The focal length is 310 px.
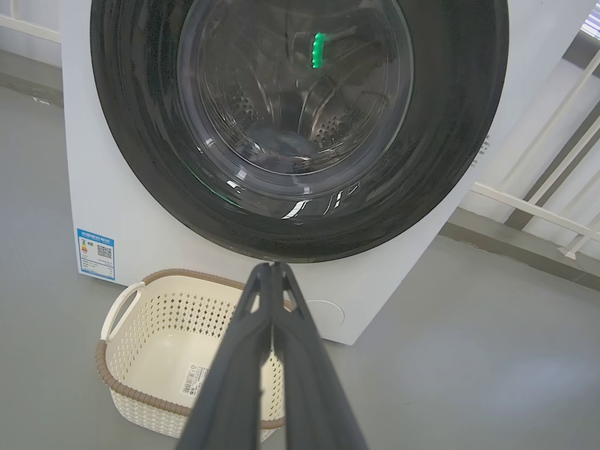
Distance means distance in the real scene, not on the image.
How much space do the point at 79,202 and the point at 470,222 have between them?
139.6cm

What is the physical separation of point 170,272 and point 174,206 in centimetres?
13.2

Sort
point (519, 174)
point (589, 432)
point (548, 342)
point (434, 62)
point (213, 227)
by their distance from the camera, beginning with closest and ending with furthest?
point (434, 62)
point (213, 227)
point (589, 432)
point (548, 342)
point (519, 174)

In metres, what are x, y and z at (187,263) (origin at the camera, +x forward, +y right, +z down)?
(0.525, -0.197, 0.067)

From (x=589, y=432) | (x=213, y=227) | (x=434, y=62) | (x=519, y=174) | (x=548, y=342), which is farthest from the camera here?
(x=519, y=174)

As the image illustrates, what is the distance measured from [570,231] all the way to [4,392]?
1.903 m

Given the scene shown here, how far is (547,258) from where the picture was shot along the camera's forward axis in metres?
1.331

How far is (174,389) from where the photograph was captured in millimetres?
474

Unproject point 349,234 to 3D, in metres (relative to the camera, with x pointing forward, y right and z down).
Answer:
(0.433, 0.068, 0.013)

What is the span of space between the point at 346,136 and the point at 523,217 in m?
1.377

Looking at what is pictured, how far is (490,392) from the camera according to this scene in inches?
27.25

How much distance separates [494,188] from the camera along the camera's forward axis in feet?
4.499

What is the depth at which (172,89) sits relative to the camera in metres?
0.361

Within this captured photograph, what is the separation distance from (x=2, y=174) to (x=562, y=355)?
155.5 centimetres

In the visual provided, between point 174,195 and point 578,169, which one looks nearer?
point 174,195

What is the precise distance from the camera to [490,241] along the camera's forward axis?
4.361ft

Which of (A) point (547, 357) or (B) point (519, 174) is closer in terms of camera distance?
(A) point (547, 357)

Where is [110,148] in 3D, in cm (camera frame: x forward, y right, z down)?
(40.2, -26.2, -10.6)

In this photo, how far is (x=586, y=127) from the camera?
46.22 inches

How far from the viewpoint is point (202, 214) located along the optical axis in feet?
1.396

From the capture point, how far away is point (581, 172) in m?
1.227

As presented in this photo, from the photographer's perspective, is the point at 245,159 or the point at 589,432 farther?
the point at 589,432

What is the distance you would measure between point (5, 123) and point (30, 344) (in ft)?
2.428
